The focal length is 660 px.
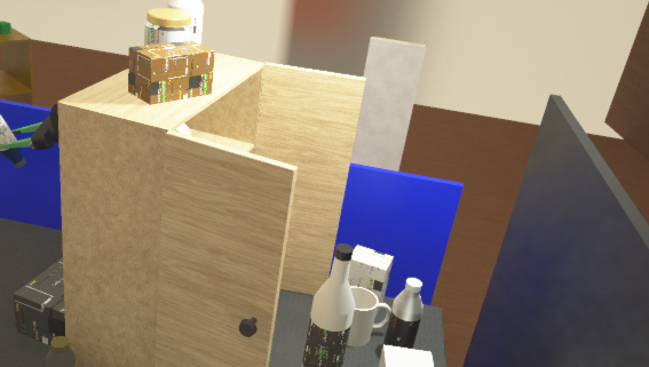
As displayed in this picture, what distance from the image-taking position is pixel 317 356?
1199 mm

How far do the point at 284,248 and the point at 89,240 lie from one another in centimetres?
34.6

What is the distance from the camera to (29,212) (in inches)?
71.47

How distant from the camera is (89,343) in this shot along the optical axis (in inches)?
44.90

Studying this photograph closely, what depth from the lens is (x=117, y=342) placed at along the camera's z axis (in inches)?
44.11

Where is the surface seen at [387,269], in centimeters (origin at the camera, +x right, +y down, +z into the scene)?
(13.4, 18.5, 142.8)

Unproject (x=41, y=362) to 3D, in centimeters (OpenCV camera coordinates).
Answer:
(-52.5, 33.5, 118.2)

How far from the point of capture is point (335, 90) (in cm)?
129.2

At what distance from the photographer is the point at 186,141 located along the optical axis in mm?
907

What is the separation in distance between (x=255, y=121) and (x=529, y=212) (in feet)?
1.855

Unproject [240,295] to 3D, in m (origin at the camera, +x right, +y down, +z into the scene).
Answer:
(-0.126, 0.168, 0.978)

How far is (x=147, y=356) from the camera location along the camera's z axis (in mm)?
1114

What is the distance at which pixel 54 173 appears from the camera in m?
1.751

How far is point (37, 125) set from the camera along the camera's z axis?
1.536 m

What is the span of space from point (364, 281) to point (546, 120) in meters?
0.498

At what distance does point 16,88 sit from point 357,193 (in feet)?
5.207

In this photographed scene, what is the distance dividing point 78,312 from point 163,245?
0.841 feet
